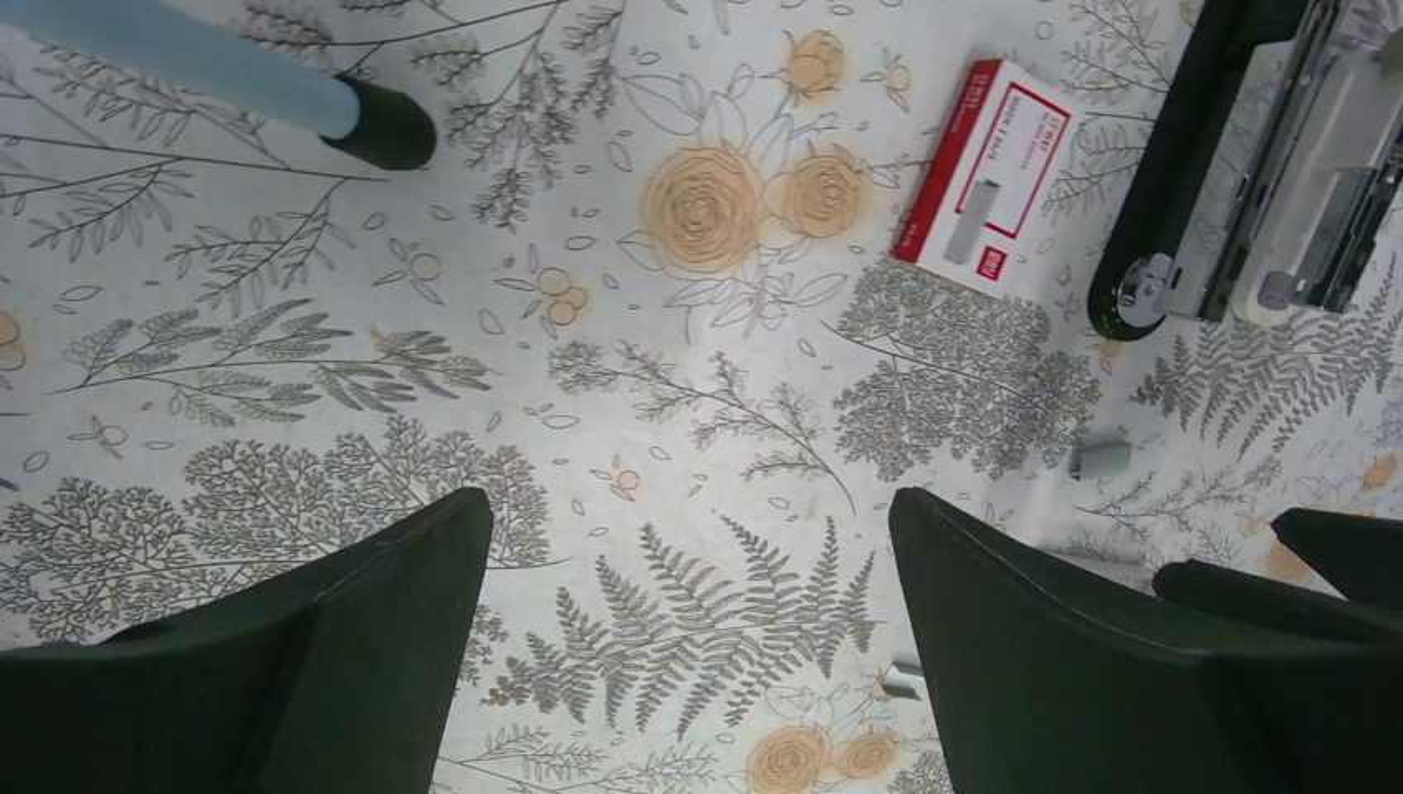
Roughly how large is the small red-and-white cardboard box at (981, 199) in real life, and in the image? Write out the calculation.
Actual span ≈ 6.6 cm
Endpoints: (948, 278), (1032, 79)
Apparent span = √((1032 − 948)² + (278 − 79)²) = 216 px
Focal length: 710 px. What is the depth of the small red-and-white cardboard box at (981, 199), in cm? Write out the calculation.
Depth = focal length × actual span / apparent span = 710 × 6.6 / 216 = 21.7 cm
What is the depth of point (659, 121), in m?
0.211
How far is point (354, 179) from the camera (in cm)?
19.3
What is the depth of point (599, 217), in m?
0.215
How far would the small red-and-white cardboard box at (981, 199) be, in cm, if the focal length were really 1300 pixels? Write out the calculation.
Depth = focal length × actual span / apparent span = 1300 × 6.6 / 216 = 39.7 cm
